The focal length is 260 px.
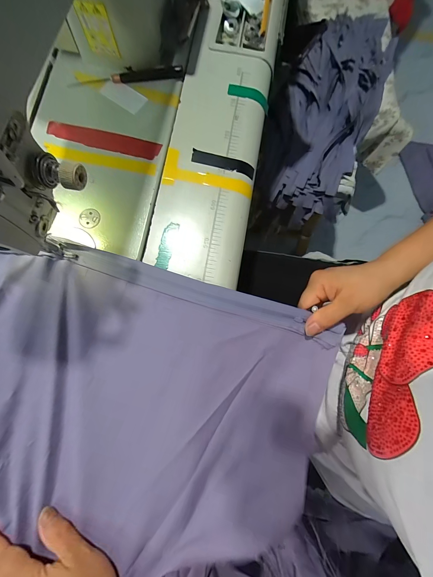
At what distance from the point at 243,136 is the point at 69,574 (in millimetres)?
486

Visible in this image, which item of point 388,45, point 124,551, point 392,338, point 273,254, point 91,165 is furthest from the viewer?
point 388,45

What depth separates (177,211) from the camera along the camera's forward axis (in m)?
0.31

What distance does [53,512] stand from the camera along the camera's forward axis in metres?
0.25

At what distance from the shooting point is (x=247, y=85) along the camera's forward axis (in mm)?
358

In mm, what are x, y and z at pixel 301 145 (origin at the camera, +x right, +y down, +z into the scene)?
(223, -377, 681)

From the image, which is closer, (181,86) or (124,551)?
(124,551)

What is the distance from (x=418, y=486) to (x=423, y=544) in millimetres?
30

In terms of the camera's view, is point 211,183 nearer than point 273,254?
Yes

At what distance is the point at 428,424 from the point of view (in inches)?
6.60

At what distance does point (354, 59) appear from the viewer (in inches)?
28.59

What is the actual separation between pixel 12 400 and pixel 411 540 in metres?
0.35

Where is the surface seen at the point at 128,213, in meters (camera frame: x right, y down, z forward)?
(-0.108, -0.091, 0.316)

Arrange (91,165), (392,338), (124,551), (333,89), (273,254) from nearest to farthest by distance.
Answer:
(392,338)
(124,551)
(91,165)
(273,254)
(333,89)

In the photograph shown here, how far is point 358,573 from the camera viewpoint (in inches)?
16.48

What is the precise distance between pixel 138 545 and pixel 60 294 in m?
0.27

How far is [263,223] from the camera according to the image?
85.1cm

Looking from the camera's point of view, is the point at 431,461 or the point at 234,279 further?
the point at 234,279

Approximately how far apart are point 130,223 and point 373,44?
1.00 m

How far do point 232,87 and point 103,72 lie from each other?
0.593 ft

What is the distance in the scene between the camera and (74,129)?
0.34 m

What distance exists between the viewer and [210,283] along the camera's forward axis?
0.976ft

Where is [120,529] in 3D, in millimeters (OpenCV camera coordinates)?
(-93, 234, 252)
